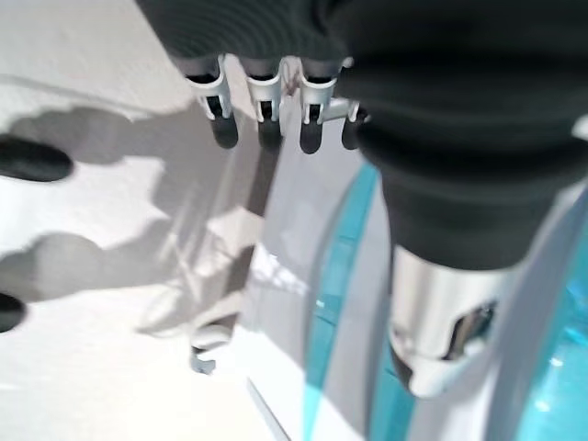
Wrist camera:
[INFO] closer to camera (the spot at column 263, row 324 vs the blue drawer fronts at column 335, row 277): the blue drawer fronts at column 335, row 277
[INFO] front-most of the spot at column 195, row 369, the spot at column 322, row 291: the spot at column 322, row 291
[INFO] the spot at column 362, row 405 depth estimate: 315 millimetres
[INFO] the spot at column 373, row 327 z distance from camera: 321 millimetres
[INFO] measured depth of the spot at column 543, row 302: 203 millimetres
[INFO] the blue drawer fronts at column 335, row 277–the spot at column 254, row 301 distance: 261 millimetres
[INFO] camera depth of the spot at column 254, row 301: 598 millimetres
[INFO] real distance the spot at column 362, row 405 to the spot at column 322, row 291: 147 millimetres
